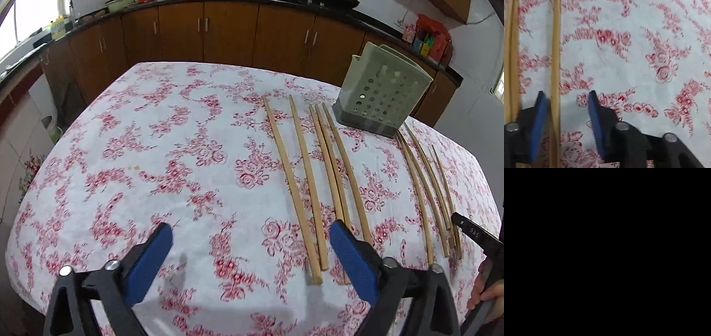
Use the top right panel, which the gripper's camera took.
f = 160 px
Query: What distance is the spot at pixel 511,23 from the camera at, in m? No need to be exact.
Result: 0.15
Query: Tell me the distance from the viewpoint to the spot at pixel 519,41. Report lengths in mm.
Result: 145
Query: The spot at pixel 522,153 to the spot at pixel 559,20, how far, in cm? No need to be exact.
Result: 14
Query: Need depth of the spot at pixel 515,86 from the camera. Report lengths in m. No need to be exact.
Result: 0.12
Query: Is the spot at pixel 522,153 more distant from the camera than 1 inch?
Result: yes
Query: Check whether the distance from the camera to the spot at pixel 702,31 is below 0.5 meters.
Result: yes
